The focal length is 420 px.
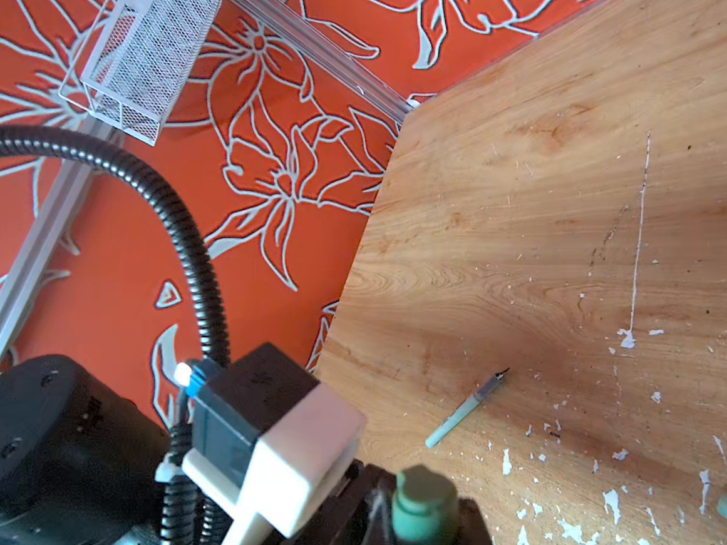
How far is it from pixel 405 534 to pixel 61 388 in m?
0.16

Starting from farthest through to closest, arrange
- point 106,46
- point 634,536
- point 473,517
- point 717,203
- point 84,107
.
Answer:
1. point 84,107
2. point 106,46
3. point 717,203
4. point 634,536
5. point 473,517

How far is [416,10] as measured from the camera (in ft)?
2.11

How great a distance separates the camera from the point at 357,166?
2.836 feet

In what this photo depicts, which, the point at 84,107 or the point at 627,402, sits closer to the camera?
the point at 627,402

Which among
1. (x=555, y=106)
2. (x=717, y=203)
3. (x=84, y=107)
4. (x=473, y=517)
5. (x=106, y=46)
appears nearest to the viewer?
(x=473, y=517)

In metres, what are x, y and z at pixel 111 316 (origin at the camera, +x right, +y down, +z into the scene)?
(-0.367, 0.064, 0.696)

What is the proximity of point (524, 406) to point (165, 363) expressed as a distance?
586mm

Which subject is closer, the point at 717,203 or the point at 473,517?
the point at 473,517

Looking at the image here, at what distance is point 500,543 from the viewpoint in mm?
319

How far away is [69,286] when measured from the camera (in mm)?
677

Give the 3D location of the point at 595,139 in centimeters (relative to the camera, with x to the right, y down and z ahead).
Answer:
(23.0, -12.2, 38.6)

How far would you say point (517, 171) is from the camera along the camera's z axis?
473mm

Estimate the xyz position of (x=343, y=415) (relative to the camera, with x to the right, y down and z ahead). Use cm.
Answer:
(-0.5, 4.0, 12.6)

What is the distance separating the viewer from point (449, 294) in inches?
19.77

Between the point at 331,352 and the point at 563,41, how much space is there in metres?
0.55

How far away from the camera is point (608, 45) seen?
41.6 centimetres

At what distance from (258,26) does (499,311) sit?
65.6cm

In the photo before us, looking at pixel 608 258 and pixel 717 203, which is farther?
pixel 608 258

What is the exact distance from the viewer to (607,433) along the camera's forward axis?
0.900 ft

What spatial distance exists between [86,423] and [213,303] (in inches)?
3.32

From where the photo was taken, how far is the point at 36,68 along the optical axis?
66.7 centimetres

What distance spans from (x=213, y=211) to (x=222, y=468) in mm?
678
